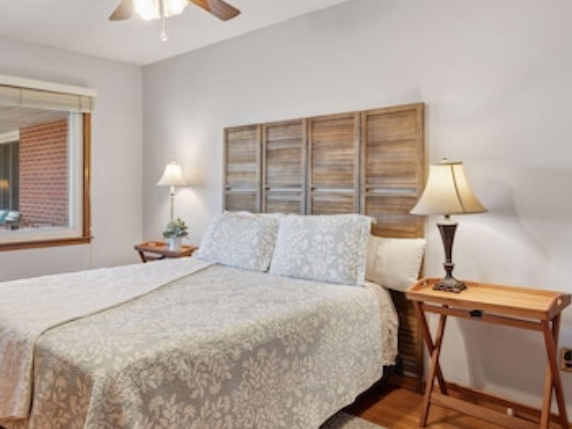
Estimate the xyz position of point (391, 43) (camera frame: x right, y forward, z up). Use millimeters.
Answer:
(651, 3296, 1108)

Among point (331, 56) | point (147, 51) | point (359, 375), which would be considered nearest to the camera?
point (359, 375)

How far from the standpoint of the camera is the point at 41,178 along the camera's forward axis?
450cm

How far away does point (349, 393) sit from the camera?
8.70 feet

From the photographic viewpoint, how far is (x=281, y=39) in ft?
12.4

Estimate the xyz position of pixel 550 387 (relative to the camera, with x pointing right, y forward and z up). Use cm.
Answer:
(114, 249, -77)

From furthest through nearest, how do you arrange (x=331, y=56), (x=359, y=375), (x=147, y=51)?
(x=147, y=51) → (x=331, y=56) → (x=359, y=375)

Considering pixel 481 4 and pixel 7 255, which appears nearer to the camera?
pixel 481 4

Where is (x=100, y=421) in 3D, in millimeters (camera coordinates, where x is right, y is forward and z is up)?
(-587, 1472, -652)

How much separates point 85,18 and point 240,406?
9.66ft

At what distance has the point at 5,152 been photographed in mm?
4101

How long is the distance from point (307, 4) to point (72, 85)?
2242 mm

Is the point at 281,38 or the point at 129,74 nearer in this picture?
the point at 281,38

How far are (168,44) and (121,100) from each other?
2.83 ft

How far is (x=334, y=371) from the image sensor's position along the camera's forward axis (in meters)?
2.53

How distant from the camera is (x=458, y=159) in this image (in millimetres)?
3092

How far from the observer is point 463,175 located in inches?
111

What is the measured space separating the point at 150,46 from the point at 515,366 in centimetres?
358

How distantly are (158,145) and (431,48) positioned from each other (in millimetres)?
2682

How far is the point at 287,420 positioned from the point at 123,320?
0.83 meters

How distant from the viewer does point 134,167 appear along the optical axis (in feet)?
15.9

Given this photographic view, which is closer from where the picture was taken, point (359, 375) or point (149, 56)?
point (359, 375)

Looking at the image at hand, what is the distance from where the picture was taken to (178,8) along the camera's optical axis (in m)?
2.32
